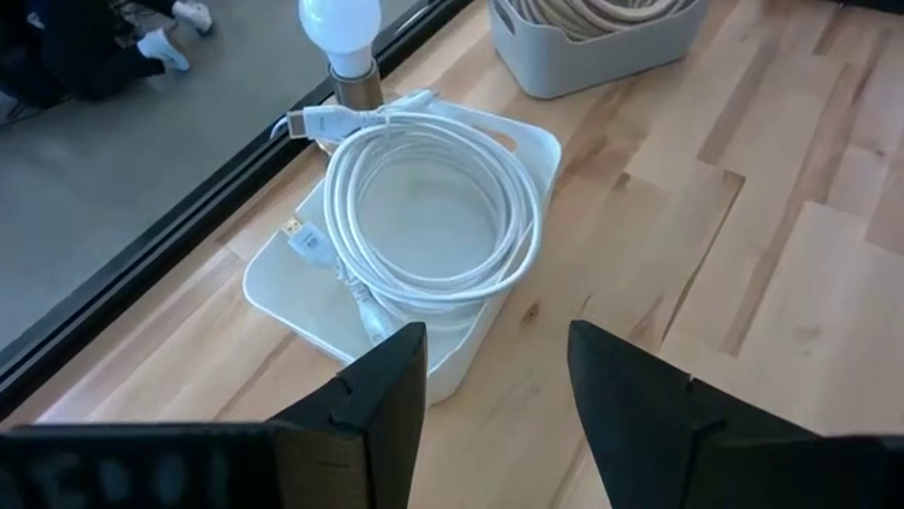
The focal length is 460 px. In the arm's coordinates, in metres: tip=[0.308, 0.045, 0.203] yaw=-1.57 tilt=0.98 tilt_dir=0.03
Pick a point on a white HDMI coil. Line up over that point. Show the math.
White HDMI coil: pixel (430, 212)
Spot straight below the gripper: (491, 489)
Error right in the picture ≈ -0.042 m
Error up in the picture ≈ 0.205 m
Picture right, in the arm's axes = (cos(yaw), sin(yaw)) = (cos(-1.57), sin(-1.57)) = (0.001, -1.000)
Picture up, in the arm's axes = (-sin(yaw), cos(yaw)) = (1.000, 0.001)
Move = error right × picture right + error up × picture up = -0.042 × (0.001, -1.000) + 0.205 × (1.000, 0.001) = (0.205, 0.042) m
Goal = tip + move = (0.308, 0.045) + (0.205, 0.042) = (0.513, 0.087) m
Distance to move = √(0.205² + 0.042²) = 0.209 m
Already lined up (within 0.02 m)? 0.209 ≥ 0.02, so no
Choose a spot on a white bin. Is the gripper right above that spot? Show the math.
White bin: pixel (283, 289)
Spot straight below the gripper: (491, 489)
Error right in the picture ≈ -0.122 m
Error up in the picture ≈ 0.100 m
Picture right, in the arm's axes = (cos(yaw), sin(yaw)) = (cos(-1.57), sin(-1.57)) = (0.001, -1.000)
Picture up, in the arm's axes = (-sin(yaw), cos(yaw)) = (1.000, 0.001)
Move = error right × picture right + error up × picture up = -0.122 × (0.001, -1.000) + 0.100 × (1.000, 0.001) = (0.100, 0.122) m
Goal = tip + move = (0.308, 0.045) + (0.100, 0.122) = (0.408, 0.167) m
Distance to move = √(0.100² + 0.122²) = 0.158 m
Lined up (within 0.02 m)? 0.158 ≥ 0.02, so no
